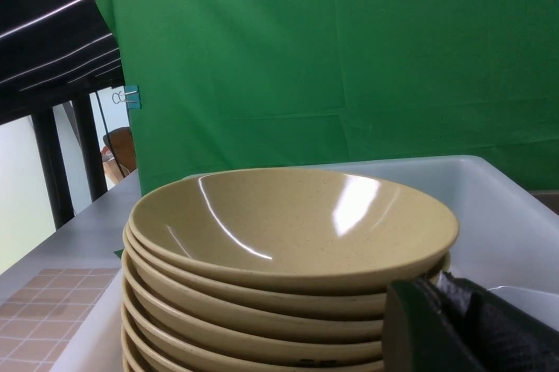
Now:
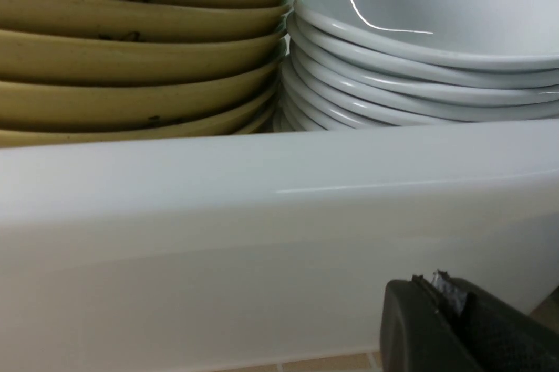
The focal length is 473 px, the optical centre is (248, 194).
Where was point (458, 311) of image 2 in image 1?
on the gripper
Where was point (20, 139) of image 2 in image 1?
out of view
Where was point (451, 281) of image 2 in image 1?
on the gripper
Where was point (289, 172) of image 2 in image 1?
out of view
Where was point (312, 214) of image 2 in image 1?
out of view
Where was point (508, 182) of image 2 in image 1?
out of view
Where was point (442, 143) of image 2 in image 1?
out of view
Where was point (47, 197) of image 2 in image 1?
out of view
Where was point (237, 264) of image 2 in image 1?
out of view
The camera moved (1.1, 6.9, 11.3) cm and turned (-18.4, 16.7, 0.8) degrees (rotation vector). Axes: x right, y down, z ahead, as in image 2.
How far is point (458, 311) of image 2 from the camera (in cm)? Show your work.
Same point in image 1: it moves with the camera, so can't triangulate
Depth by eye: about 10.0 cm
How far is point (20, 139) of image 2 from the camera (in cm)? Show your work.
Same point in image 1: out of view, so can't triangulate
Depth by eye: about 20.7 cm
